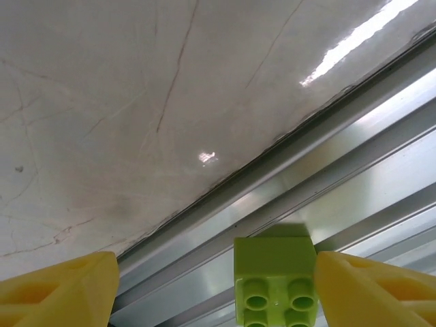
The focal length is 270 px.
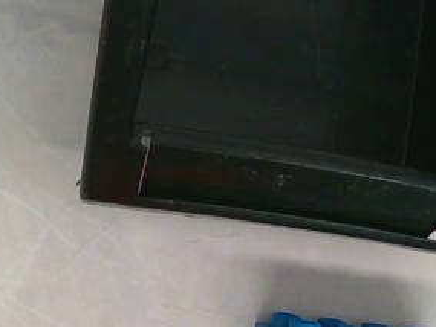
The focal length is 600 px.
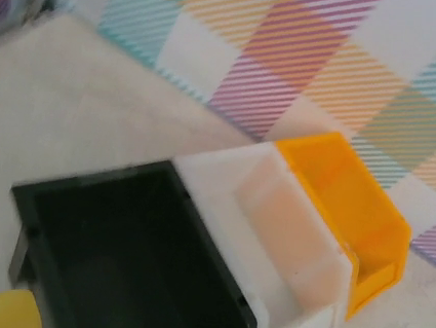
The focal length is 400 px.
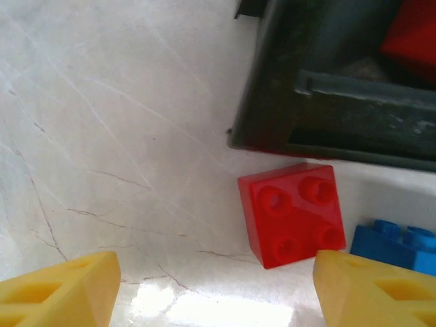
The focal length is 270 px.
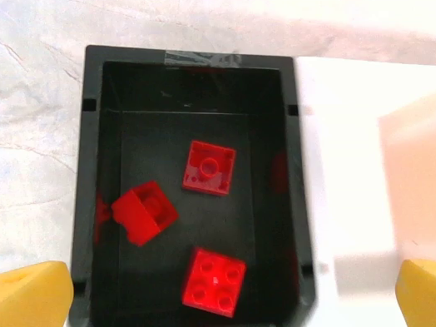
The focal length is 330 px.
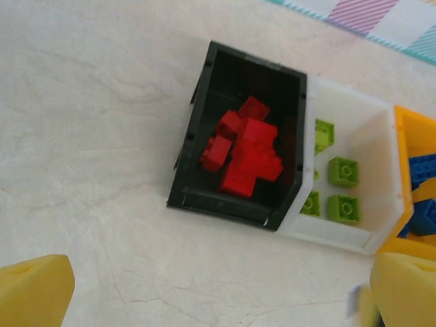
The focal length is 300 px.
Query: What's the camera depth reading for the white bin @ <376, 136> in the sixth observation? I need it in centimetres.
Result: about 37.2 cm
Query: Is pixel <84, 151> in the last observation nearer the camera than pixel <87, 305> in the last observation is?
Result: no
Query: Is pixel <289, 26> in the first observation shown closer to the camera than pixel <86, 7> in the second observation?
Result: yes
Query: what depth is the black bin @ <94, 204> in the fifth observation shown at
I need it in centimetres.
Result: about 16.4 cm
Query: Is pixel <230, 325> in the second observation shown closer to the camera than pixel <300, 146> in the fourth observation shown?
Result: no
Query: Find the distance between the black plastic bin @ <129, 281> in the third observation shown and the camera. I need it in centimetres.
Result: about 33.4 cm
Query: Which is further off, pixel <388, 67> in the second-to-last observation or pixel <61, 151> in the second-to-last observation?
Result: pixel <61, 151> in the second-to-last observation
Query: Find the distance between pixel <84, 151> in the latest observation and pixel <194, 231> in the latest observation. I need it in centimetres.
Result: about 14.7 cm
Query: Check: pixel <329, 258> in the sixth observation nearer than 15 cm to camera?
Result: no
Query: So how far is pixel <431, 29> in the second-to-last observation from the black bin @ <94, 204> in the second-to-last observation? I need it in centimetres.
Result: about 35.3 cm
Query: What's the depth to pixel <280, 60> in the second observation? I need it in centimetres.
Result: about 20.6 cm
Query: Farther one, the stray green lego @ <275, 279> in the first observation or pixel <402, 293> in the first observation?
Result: the stray green lego @ <275, 279> in the first observation
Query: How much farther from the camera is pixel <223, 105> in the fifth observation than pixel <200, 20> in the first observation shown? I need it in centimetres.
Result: 16.9 cm
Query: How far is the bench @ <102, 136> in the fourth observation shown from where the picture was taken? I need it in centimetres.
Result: about 10.2 cm
